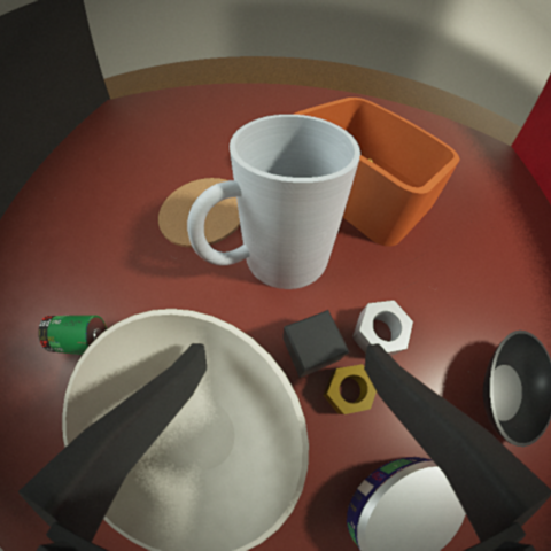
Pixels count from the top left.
### How far must the end effector move forward until its tips are level with the nut near (392,319)?
(A) 17 mm
(B) 29 mm
(C) 49 mm
C

### Lining up with the coaster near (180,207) — what's the left/right and up/down move for the gripper?
(A) right by 109 mm and down by 99 mm
(B) left by 109 mm and down by 99 mm
(C) left by 109 mm and up by 99 mm
(D) right by 109 mm and up by 99 mm
C

### Lateral shift needed to align the end effector with the battery?
(A) left by 167 mm
(B) right by 167 mm
A

### In this picture, the cube is left of the gripper or right?
(A) left
(B) right
B

### For the fingertips, which is closer: the spot at (495,315) or the mug?
(A) the mug
(B) the spot at (495,315)
A

### For alignment with the can, what lateral step should the arm take?
(A) right by 72 mm
(B) left by 72 mm
A

### lateral/vertical alignment correction for the nut near (363,385)
(A) left by 55 mm and up by 33 mm
(B) right by 55 mm and down by 33 mm
(C) left by 55 mm and down by 33 mm
(D) right by 55 mm and up by 33 mm
B

### Estimate how far the nut near (392,319) sits to the left or right of the gripper tips.
(A) left by 83 mm
(B) right by 83 mm
B

